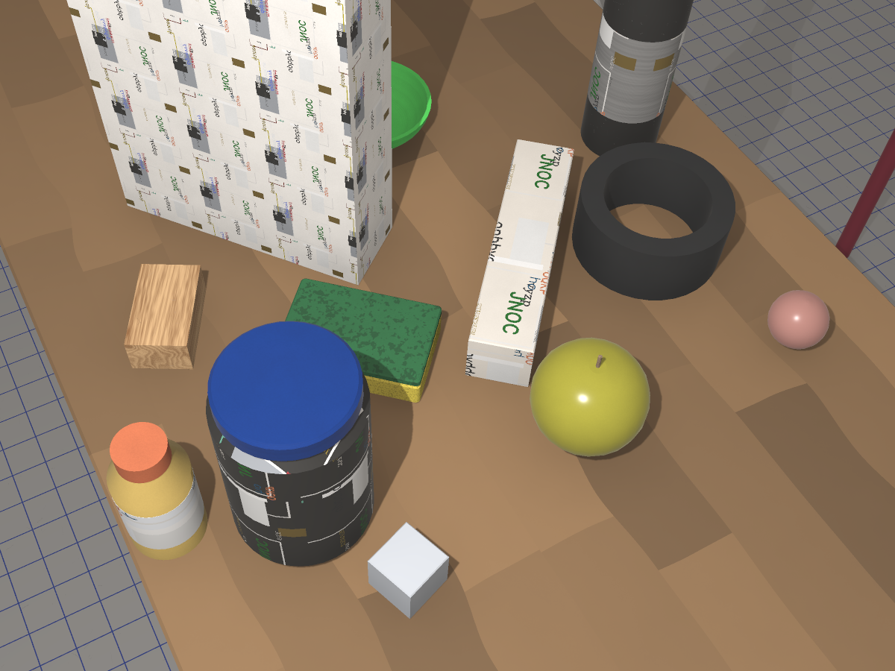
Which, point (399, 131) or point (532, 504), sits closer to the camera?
point (532, 504)

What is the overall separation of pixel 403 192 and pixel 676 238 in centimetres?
20.9

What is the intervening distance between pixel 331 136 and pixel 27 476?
1118mm

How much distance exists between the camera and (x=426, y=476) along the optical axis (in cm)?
67.3

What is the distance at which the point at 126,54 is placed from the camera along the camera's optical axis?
664 millimetres

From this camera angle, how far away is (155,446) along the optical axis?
0.572m

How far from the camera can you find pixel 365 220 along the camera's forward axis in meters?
0.724

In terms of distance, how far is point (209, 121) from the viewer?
0.683 meters

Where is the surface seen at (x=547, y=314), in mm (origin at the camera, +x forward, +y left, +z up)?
(750, -69, 15)

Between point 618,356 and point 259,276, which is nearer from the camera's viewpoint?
point 618,356

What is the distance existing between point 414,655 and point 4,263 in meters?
1.425

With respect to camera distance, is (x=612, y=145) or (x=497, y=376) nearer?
(x=497, y=376)

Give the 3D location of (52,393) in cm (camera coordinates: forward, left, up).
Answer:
(165.7, 60.4, -8.8)

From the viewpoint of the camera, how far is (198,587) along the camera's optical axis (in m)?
0.625

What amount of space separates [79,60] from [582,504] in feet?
1.806

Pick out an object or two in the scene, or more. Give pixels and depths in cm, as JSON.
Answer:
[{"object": "cube", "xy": [408, 569], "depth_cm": 60.2}, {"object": "jar", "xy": [293, 440], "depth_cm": 52.7}]

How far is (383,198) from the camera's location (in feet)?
2.450

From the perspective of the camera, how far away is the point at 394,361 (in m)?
0.690
